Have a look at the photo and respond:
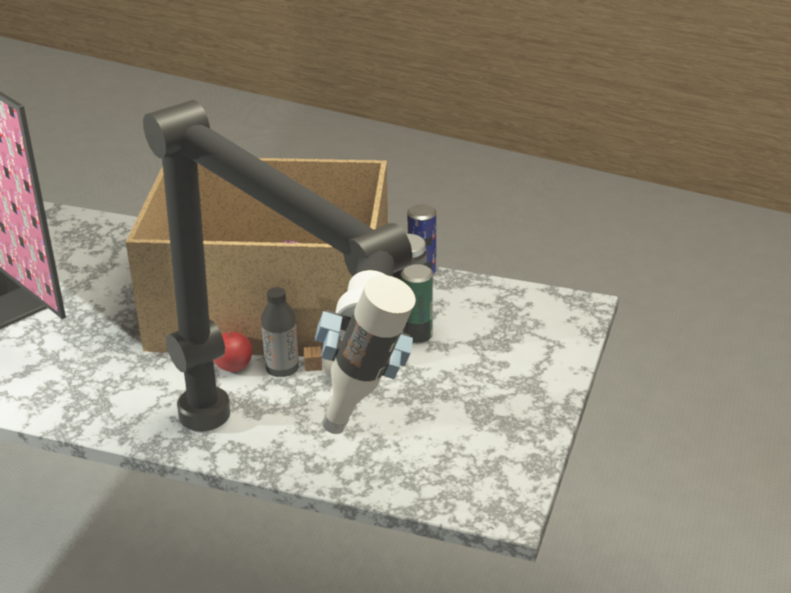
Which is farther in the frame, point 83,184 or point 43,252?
point 83,184

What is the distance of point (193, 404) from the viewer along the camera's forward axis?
1.911 meters

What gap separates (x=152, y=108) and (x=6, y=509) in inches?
94.22

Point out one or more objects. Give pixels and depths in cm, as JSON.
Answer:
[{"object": "bottle", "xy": [367, 346], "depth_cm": 139.4}]

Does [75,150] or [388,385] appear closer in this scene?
[388,385]

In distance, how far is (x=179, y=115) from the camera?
1.618m

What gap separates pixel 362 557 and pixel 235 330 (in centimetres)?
110.1

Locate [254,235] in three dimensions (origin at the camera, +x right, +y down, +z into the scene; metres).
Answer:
(-0.264, -0.115, 2.294)

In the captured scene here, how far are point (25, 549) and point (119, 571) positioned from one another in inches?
10.20

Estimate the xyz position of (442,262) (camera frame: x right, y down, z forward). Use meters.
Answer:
(0.156, -0.112, 4.086)

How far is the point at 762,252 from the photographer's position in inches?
161.76

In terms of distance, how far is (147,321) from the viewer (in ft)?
6.764

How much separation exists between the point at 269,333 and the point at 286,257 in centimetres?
12.8

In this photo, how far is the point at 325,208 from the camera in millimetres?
1600

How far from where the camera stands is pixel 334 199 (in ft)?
7.347

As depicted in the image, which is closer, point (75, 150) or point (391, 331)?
point (391, 331)

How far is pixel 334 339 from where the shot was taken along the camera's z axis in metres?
1.451

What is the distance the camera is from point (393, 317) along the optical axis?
4.473ft
